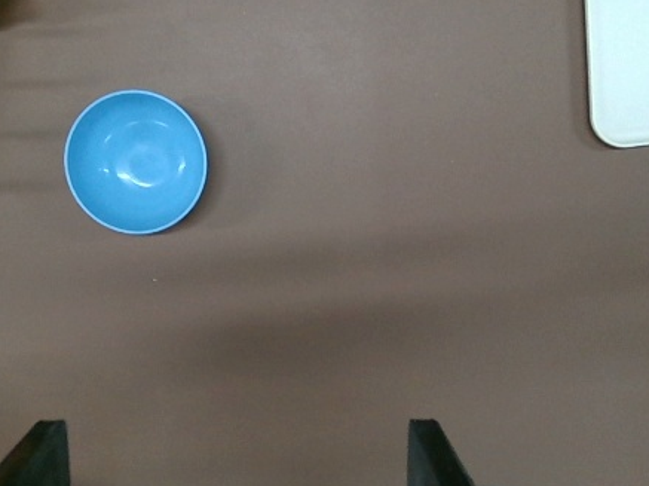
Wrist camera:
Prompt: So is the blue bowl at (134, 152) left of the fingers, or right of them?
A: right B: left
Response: B: left

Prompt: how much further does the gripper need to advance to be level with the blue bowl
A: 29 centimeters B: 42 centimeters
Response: B: 42 centimeters

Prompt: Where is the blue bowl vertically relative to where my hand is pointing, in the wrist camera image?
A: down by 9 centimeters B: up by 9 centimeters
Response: B: up by 9 centimeters

